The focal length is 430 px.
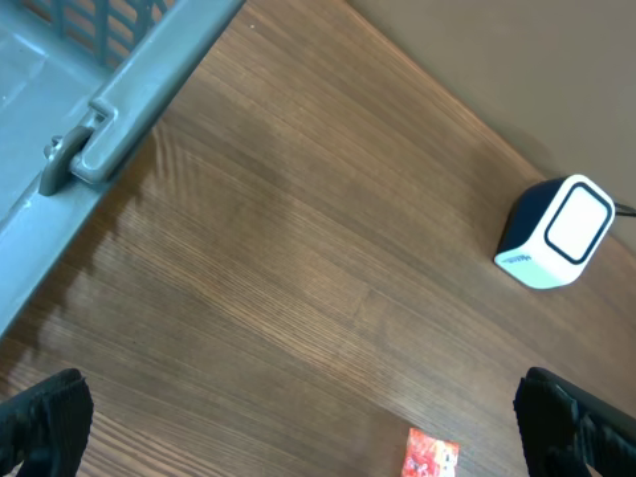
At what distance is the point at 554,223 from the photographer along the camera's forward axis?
1.622ft

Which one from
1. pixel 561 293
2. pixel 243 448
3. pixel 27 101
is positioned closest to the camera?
pixel 27 101

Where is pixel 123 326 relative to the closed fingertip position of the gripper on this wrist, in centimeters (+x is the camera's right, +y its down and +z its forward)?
(-16.4, 4.2, 27.0)

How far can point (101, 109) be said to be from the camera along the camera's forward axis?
12.1cm

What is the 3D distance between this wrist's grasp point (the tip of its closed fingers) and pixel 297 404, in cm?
34.6

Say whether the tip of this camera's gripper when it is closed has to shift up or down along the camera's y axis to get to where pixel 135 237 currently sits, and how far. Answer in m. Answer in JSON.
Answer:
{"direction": "up", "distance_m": 0.035}

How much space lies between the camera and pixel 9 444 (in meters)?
0.07

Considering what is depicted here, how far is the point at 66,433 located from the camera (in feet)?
0.28

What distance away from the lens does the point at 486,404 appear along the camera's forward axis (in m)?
0.51

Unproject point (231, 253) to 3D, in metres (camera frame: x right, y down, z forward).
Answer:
(-0.084, 0.015, 0.411)

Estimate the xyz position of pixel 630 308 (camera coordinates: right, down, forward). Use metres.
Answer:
(0.457, 0.102, 0.636)

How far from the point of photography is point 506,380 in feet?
1.72

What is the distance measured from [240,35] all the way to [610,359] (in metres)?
0.64

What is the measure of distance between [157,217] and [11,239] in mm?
282

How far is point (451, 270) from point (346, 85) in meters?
0.25

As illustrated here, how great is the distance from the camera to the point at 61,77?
0.36 m

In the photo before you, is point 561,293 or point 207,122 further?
point 561,293

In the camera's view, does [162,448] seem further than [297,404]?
No

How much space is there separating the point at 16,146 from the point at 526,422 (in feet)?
1.30

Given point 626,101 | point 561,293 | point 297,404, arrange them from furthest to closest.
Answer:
point 561,293
point 626,101
point 297,404

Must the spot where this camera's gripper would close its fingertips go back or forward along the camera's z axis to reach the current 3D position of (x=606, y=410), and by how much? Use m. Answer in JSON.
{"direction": "back", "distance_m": 0.022}

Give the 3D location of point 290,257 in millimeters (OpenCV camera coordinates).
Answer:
(-28, 19, 435)

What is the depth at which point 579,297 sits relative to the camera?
59.7cm

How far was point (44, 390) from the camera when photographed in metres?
0.08

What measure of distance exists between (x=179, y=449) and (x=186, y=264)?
0.16 meters

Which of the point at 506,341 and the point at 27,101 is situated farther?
the point at 506,341

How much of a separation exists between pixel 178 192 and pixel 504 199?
0.41m
